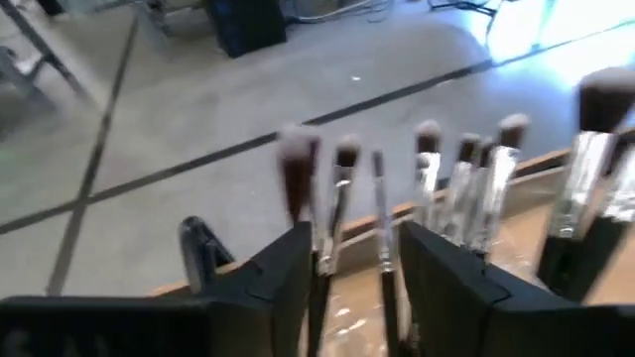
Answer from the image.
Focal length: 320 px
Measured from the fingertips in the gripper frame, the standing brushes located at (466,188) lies 4.9 cm to the right, 0.8 cm up and 2.5 cm forward.
